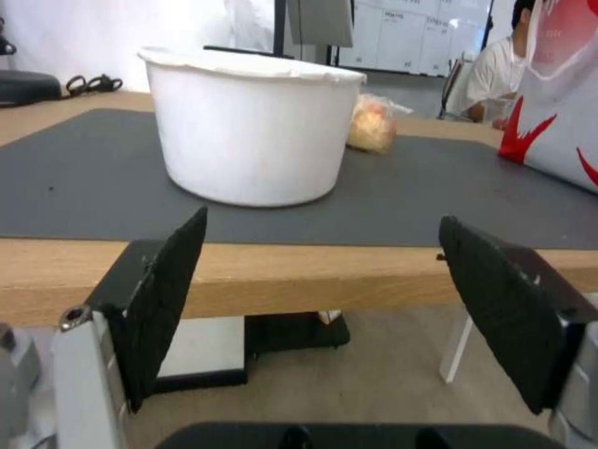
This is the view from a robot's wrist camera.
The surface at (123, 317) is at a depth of 7.4 cm.
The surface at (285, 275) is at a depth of 21.8 cm.
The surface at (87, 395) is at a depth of 6.0 cm.
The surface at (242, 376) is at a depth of 110.6 cm.
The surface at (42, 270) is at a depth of 19.3 cm.
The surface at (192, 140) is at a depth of 25.4 cm.
